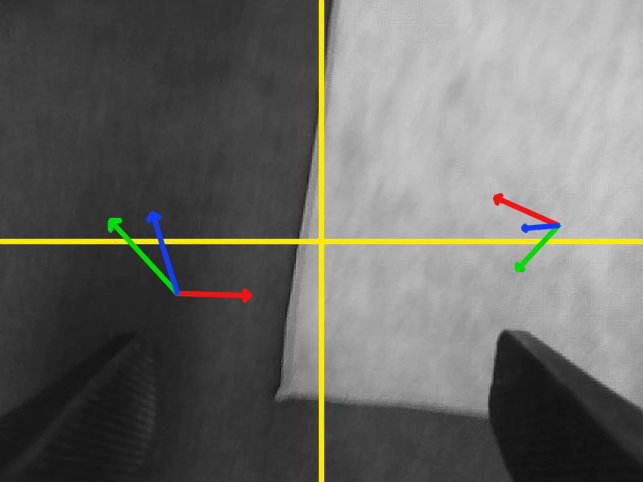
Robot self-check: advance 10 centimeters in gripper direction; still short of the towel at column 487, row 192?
yes

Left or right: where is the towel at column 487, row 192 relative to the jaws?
right

